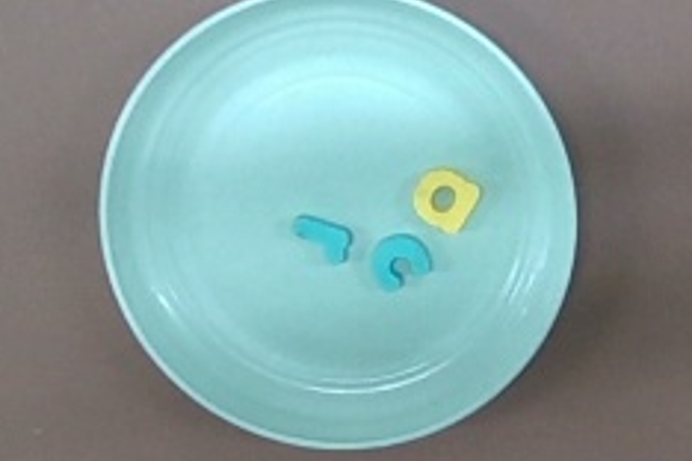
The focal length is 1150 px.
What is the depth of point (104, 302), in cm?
51.1
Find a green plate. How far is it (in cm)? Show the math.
Position in the image: (332, 314)
Edge pixels: (102, 217), (575, 217)
Span in the image = 575 - 102 = 473 px
Physical span ≈ 19.6 cm
Distance = focal length × physical span / span in the image = 1150 × 19.6 / 473 = 47.7 cm
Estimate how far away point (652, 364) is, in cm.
50.5
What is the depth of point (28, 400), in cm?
52.2
